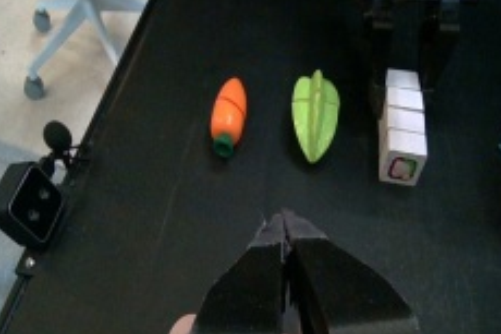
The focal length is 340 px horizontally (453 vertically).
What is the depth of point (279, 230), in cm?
12.2
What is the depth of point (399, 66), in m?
0.423
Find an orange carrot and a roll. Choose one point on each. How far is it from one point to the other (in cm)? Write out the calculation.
Orange carrot: at (229, 110), depth ~ 34.7 cm
Roll: at (404, 127), depth ~ 32.0 cm
Gap across the image ~ 16.7 cm
Depth gap = 34.7 - 32.0 = 2.7 cm
Distance = sqrt(gap across the image**2 + depth gap**2) = sqrt(16.7**2 + 2.7**2) = 16.9 cm
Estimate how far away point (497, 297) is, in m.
0.283
